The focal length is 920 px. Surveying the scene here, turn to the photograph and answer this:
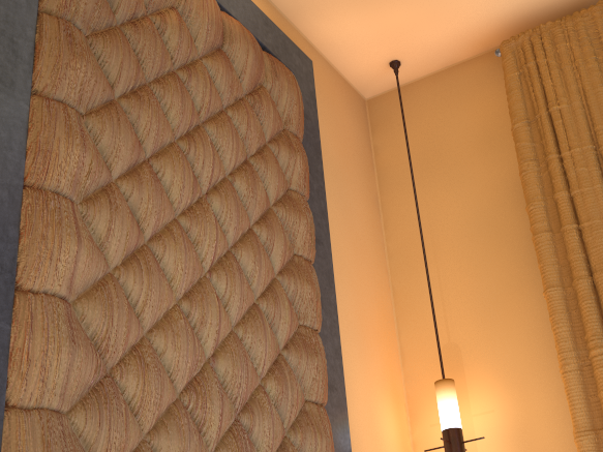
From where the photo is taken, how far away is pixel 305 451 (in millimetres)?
3171

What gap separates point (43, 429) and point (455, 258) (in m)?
2.64

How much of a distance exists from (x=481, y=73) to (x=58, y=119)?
2752 mm

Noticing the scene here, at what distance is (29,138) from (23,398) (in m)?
0.71

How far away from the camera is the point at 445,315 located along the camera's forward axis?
4317 mm

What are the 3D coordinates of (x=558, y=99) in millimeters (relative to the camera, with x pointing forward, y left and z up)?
(4193, -1190, 585)

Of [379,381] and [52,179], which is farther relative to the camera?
[379,381]

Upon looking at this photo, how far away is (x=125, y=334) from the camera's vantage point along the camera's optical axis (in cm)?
250

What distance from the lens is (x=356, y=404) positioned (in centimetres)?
380

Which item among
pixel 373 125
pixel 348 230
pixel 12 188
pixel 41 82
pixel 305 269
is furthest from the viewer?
pixel 373 125

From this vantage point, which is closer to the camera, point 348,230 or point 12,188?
point 12,188

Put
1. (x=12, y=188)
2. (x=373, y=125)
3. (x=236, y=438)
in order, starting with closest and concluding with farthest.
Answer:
(x=12, y=188) < (x=236, y=438) < (x=373, y=125)

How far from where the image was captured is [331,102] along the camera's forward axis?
4597mm

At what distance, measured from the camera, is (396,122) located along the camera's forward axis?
16.0 ft

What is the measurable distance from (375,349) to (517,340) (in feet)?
2.09

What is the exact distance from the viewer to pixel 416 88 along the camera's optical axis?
4906mm

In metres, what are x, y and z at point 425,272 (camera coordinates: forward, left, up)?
(4.46, -0.61, -0.23)

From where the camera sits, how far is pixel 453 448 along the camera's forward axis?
3.81 m

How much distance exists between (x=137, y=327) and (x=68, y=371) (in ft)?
1.07

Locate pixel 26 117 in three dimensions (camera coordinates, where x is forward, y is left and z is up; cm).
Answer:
(249, 74, 29)

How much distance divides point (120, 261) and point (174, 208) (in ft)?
1.25

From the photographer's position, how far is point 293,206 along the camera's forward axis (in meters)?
3.64

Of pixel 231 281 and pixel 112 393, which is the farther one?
pixel 231 281
